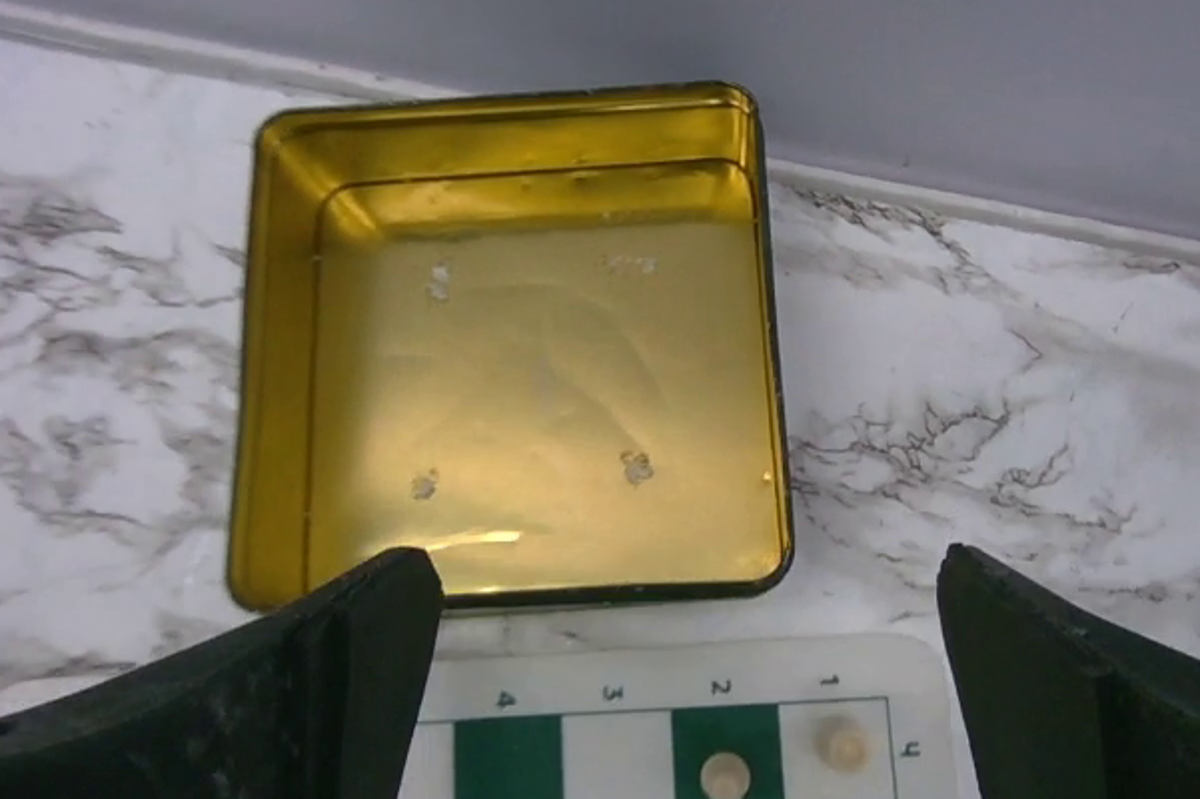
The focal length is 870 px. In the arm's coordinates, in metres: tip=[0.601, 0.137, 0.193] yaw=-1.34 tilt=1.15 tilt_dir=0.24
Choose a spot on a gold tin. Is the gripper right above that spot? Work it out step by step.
Gold tin: at (514, 374)
Spot straight below the gripper: (713, 634)
Offset right in the picture ≈ -0.074 m
Offset up in the picture ≈ 0.095 m
Picture right, in the arm's axes = (cos(yaw), sin(yaw)) = (cos(-1.34), sin(-1.34)) = (0.229, -0.973)
Picture up, in the arm's axes = (-sin(yaw), cos(yaw)) = (0.973, 0.229)
Move = offset right × picture right + offset up × picture up = -0.074 × (0.229, -0.973) + 0.095 × (0.973, 0.229) = (0.075, 0.094) m
New position = tip + move = (0.601, 0.137) + (0.075, 0.094) = (0.676, 0.231) m
Length of the move = √(0.075² + 0.094²) = 0.120 m
Lined up (within 0.02 m)? 0.120 ≥ 0.02, so no
